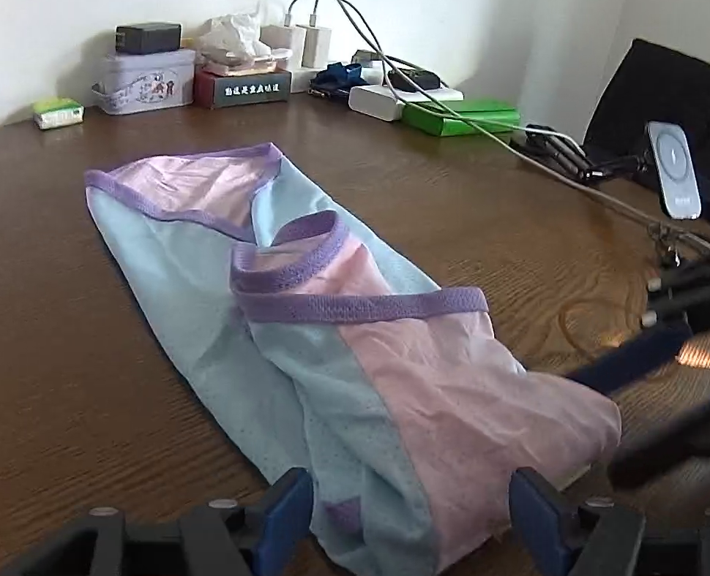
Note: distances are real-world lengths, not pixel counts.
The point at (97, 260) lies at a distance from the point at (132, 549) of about 23.7 centimeters.
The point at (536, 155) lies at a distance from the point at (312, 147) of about 25.4 centimeters.
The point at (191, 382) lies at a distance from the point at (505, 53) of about 94.9 centimeters.
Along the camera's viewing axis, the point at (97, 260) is 28.8 centimeters out.
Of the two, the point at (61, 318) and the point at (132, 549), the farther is the point at (61, 318).
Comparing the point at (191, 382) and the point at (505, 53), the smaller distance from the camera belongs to the point at (191, 382).
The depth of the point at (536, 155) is 57.4 centimeters.
